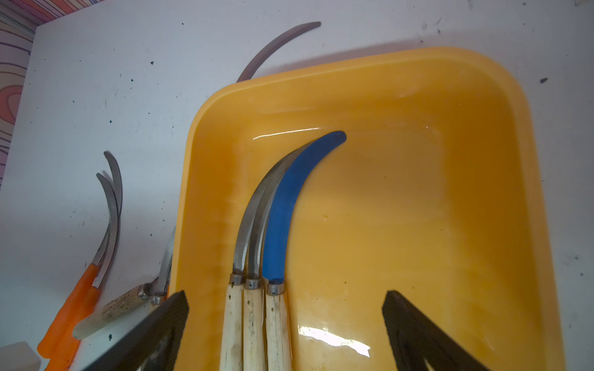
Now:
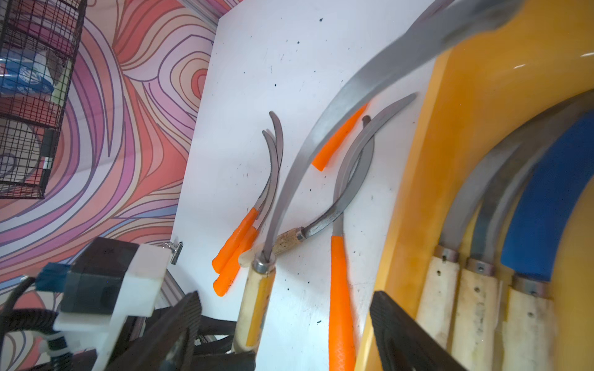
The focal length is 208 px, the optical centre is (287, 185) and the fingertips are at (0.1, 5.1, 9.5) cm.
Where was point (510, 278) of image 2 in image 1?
[266, 286]
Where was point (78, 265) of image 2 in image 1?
out of view
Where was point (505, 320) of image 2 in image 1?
[266, 317]
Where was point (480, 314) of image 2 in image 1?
[251, 320]
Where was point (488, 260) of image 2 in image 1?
[256, 276]
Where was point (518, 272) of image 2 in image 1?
[269, 280]
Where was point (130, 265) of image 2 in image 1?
out of view
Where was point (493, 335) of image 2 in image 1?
[262, 332]
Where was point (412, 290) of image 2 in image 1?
[217, 316]
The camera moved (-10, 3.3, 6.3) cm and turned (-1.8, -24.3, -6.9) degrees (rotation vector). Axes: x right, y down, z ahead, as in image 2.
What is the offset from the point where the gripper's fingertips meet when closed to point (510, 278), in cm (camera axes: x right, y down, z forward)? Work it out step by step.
In image 1: (266, 286)
Lens distortion: small
Without the rotation = (266, 286) rotated by (1.8, 24.3, 6.9) degrees = (344, 284)
Disparity in x = 344 − 510 = -166 px
Pixels from centre = 344 − 287 = 57 px
Depth = (focal length × move right − pixels from centre × move ahead) / disparity = (208 × (-10) − 57 × 6.3) / (-166) = (-2080 − 359.1) / (-166) = -2439.1 / (-166) = 14.7 cm
Right of the camera ≈ 15.8 cm
Down from the camera ≈ 6.2 cm
From the fingertips = (right, down, depth) − fingertips = (15.8, 6.2, 14.7) − (0.1, 5.1, 9.5) = (15.7, 1.1, 5.2) cm
Between the fingers? no
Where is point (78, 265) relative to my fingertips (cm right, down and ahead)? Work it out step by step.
In image 1: out of view, so can't triangulate
Depth by eye ≈ 11.2 cm
Right of the camera ≈ -11.4 cm
Down from the camera ≈ 4.1 cm
From the fingertips = (right, down, depth) − fingertips = (-11.4, 4.1, 11.2) − (0.1, 5.1, 9.5) = (-11.5, -1.0, 1.7) cm
Between the fingers? no
